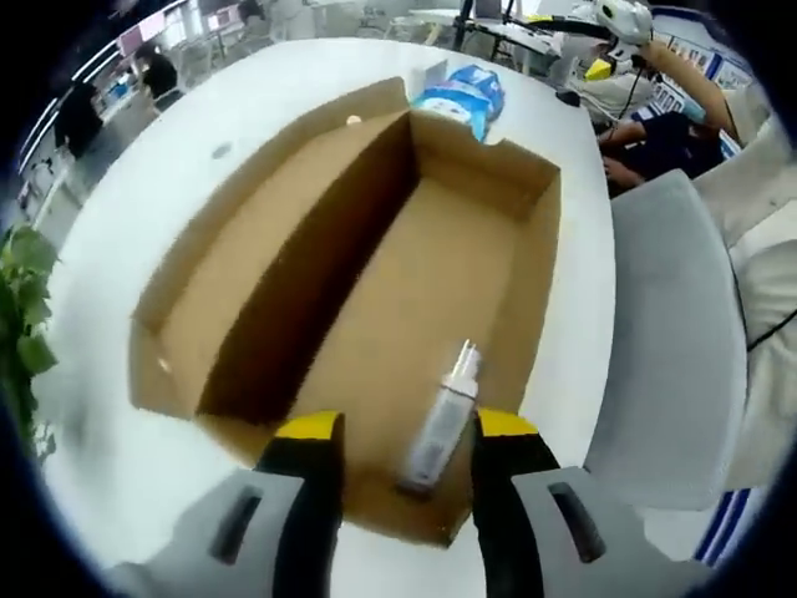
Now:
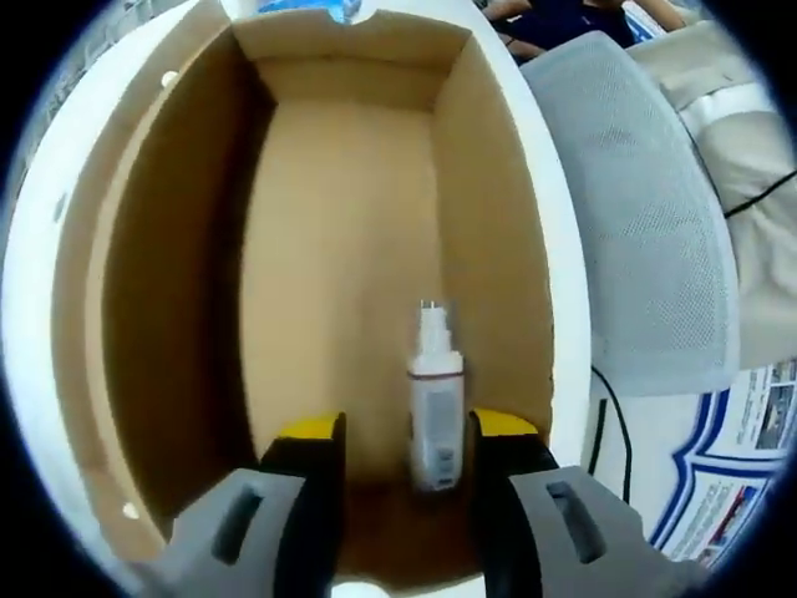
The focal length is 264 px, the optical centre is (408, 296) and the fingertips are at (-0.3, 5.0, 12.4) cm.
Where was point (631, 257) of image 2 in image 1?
[657, 378]
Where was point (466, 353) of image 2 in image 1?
[483, 388]
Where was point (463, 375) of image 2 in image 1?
[474, 400]
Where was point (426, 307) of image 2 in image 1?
[469, 346]
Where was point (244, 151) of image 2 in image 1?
[386, 210]
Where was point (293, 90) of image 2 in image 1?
[435, 174]
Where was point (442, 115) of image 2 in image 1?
[528, 227]
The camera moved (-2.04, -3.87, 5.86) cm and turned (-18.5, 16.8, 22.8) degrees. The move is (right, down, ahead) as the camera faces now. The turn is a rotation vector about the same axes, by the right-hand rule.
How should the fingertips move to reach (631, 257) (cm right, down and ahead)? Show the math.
Same point in image 1: (657, 378)
Lens distortion: too large to triangulate
Depth ≈ 19.7 cm
Right of the camera ≈ 23.2 cm
Down from the camera ≈ -4.1 cm
From the fingertips = (right, down, depth) − fingertips = (23.2, -4.1, 19.7) − (-0.3, 5.0, 12.4) = (23.5, -9.1, 7.3) cm
Would the fingertips close on that exact spot? no
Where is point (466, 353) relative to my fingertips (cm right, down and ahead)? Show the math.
Same point in image 1: (483, 388)
Lens distortion: small
With the camera's turn undone = (483, 388) rotated by (18.5, -16.8, -22.8) degrees = (414, 281)
Parallax in y = 281 − 353 = -72 px
Pixels from centre = 281 − 296 = -15 px
Depth = (focal length × move down − pixels from centre × move ahead) ÷ parallax = (264 × (-3.87) − (-15) × 5.86) ÷ (-72) = (-1021.68 − (-87.9)) ÷ (-72) = -933.78 ÷ (-72) = 13.0 cm
Right of the camera = (x − centre x) × depth ÷ focal length = (466 − 408) × 13.0 ÷ 264 = 2.9 cm
Down from the camera = (y − centre y) × depth ÷ focal length = (353 − 296) × 13.0 ÷ 264 = 2.8 cm
From the fingertips = (right, down, depth) − fingertips = (2.9, 2.8, 13.0) − (-0.3, 5.0, 12.4) = (3.2, -2.2, 0.6) cm
Would the fingertips close on that exact spot? no
